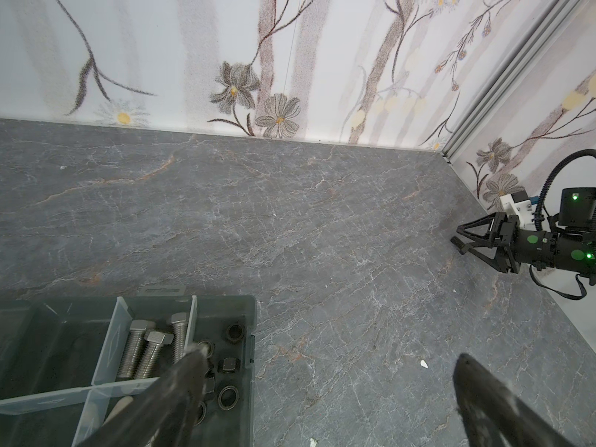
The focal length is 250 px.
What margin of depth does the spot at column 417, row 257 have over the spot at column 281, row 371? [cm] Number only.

16.1

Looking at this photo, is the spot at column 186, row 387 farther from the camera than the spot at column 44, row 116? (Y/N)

N

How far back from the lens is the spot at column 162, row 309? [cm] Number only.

29.7

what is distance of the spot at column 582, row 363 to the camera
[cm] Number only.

42.0

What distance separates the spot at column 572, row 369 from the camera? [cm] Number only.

40.8

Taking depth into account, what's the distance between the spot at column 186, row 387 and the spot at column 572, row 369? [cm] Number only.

67.0

